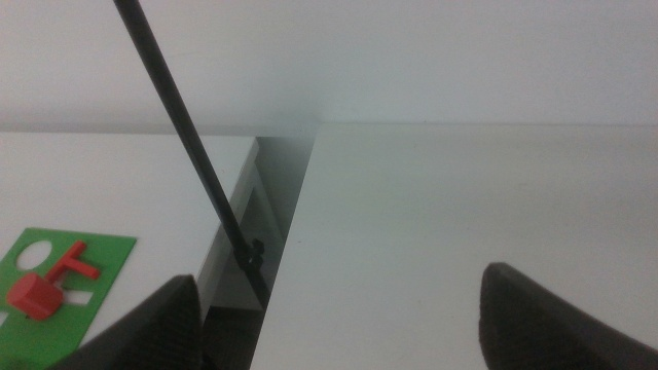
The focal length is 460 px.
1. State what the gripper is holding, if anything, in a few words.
Nothing; the gripper is empty.
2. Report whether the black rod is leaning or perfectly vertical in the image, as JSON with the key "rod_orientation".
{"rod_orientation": "leaning"}
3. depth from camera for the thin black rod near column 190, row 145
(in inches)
19.6
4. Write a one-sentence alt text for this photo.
A wrist-camera view of two white tabletops with a gap between them, a slanted black pole, and a green board with red pieces at the left.
